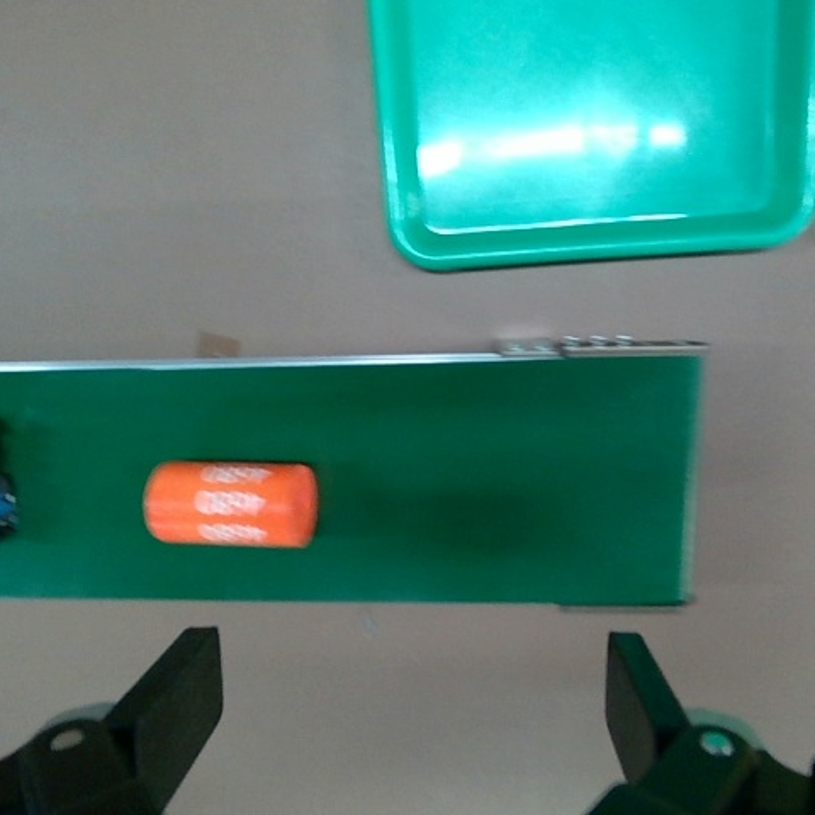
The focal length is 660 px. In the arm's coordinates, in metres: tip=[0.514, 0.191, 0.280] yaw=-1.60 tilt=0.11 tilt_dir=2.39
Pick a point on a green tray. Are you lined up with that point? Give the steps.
Green tray: pixel (486, 476)
Spot straight below the gripper: (468, 439)
Error right in the picture ≈ 0.011 m
Error up in the picture ≈ -0.022 m
Picture right, in the arm's axes = (cos(yaw), sin(yaw)) = (cos(-1.60), sin(-1.60)) = (-0.029, -1.000)
Picture up, in the arm's axes = (-sin(yaw), cos(yaw)) = (1.000, -0.029)
Move = error right × picture right + error up × picture up = 0.011 × (-0.029, -1.000) + (-0.022) × (1.000, -0.029) = (-0.022, -0.010) m
New position = tip + move = (0.514, 0.191) + (-0.022, -0.010) = (0.492, 0.181) m
Distance to move = √((-0.022)² + (-0.010)²) = 0.024 m
Lined up (within 0.02 m)? 0.024 ≥ 0.02, so no
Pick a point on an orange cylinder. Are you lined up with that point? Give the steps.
Orange cylinder: pixel (199, 501)
Spot straight below the gripper: (468, 439)
Error right in the picture ≈ -0.143 m
Error up in the picture ≈ -0.025 m
Picture right, in the arm's axes = (cos(yaw), sin(yaw)) = (cos(-1.60), sin(-1.60)) = (-0.029, -1.000)
Picture up, in the arm's axes = (-sin(yaw), cos(yaw)) = (1.000, -0.029)
Move = error right × picture right + error up × picture up = -0.143 × (-0.029, -1.000) + (-0.025) × (1.000, -0.029) = (-0.021, 0.144) m
New position = tip + move = (0.514, 0.191) + (-0.021, 0.144) = (0.493, 0.335) m
Distance to move = √((-0.021)² + 0.144²) = 0.146 m
Lined up (within 0.02 m)? 0.146 ≥ 0.02, so no
